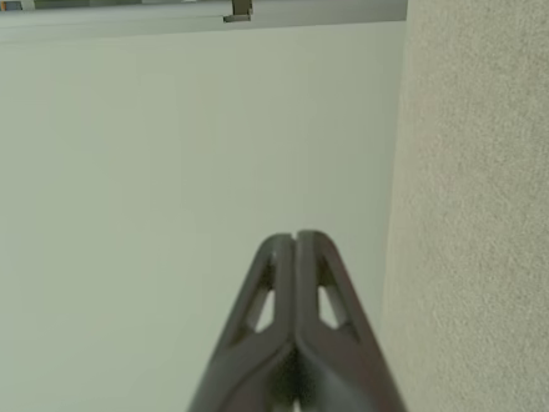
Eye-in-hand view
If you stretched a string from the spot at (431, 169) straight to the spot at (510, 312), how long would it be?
Roughly 125 mm
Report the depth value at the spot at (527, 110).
Roughly 258 mm
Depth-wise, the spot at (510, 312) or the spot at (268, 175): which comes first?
The spot at (510, 312)
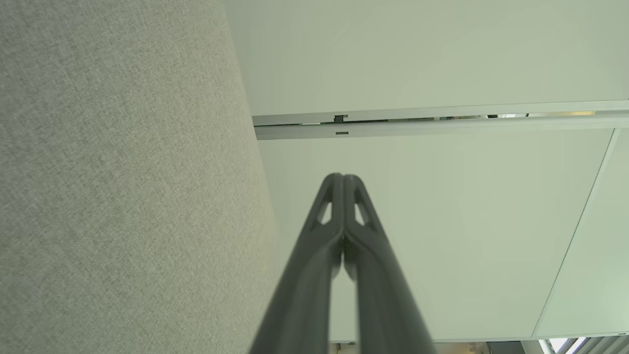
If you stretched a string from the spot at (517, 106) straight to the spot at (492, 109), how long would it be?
Roughly 60 mm
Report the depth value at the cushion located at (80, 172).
Roughly 178 mm
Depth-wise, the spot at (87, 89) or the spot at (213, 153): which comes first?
The spot at (87, 89)
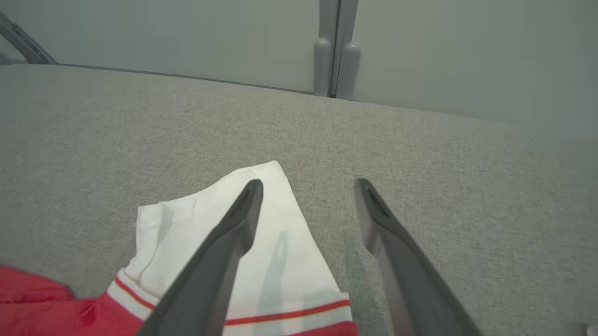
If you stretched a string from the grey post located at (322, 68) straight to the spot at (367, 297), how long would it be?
Roughly 531 mm
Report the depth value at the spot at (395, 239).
Roughly 73 mm
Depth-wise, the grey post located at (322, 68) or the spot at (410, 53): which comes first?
The spot at (410, 53)
